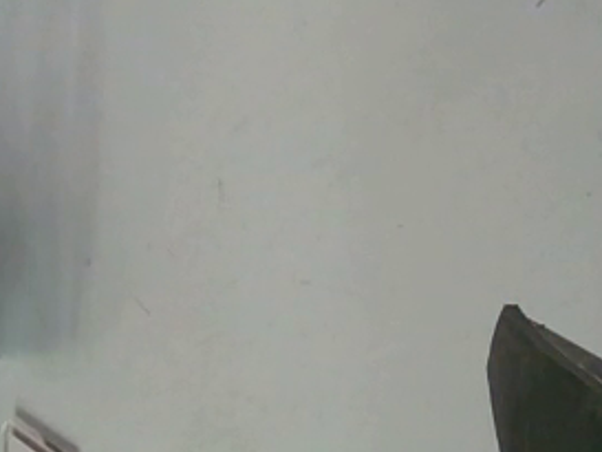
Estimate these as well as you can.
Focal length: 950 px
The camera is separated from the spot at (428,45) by 31 cm.
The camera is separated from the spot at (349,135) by 33 cm.
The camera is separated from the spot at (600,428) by 11 cm.
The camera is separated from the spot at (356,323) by 31 cm.
